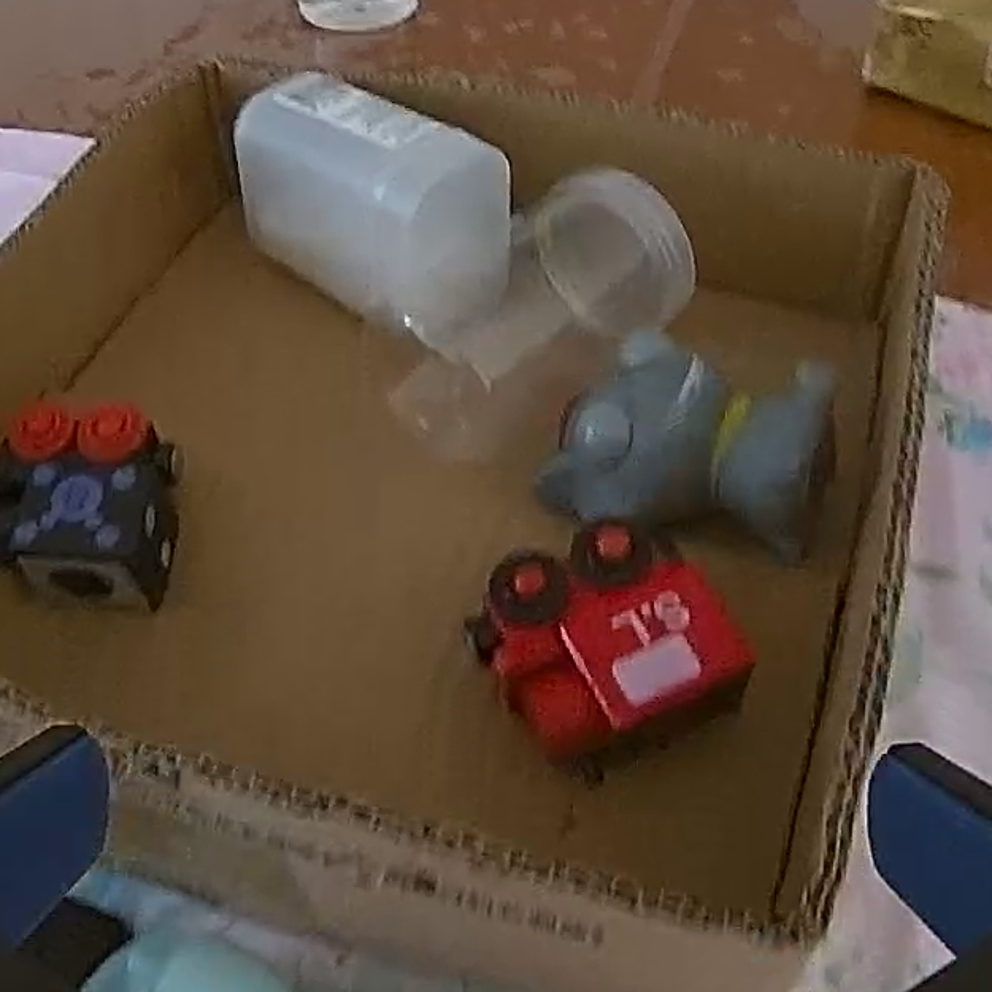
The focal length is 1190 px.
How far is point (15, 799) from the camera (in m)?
0.106
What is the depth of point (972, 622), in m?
0.307
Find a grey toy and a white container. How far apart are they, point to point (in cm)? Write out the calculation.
Grey toy: pixel (659, 446), depth ≈ 29.1 cm
White container: pixel (394, 210), depth ≈ 32.6 cm
Difference across the image ≈ 9.6 cm
Depth difference = 32.6 − 29.1 = 3.5 cm
Straight-line distance = √(difference across the image² + depth difference²) = √(9.6² + 3.5²) = 10.2 cm
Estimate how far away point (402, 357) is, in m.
0.366
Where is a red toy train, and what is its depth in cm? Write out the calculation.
Location: (615, 646)
Edges: (504, 699), (706, 581)
Apparent size = √((706 − 504)² + (699 − 581)²) = 234 px
Real size ≈ 5.2 cm
Distance = focal length × real size ÷ apparent size = 1190 × 5.2 ÷ 234 = 26.4 cm
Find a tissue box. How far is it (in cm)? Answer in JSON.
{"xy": [976, 38], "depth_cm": 45.1}
